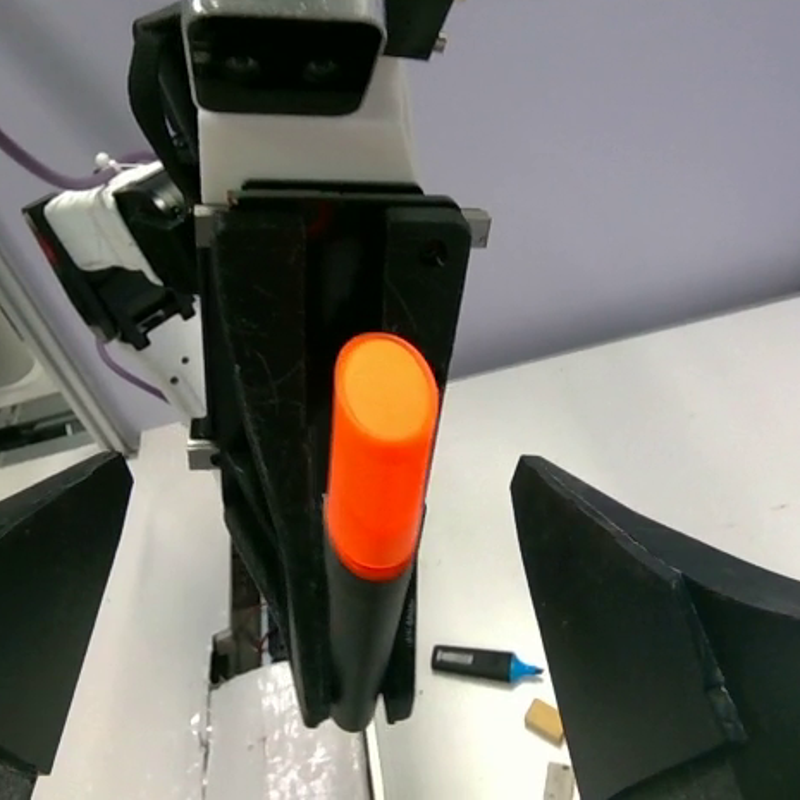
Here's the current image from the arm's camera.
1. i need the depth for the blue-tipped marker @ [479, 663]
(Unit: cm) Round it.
about 61 cm
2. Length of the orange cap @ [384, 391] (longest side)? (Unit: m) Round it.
about 0.04 m
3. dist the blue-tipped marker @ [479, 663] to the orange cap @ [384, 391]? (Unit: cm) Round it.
about 58 cm
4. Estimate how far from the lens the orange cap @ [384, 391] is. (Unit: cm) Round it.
about 10 cm
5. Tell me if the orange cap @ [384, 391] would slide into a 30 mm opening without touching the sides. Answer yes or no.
yes
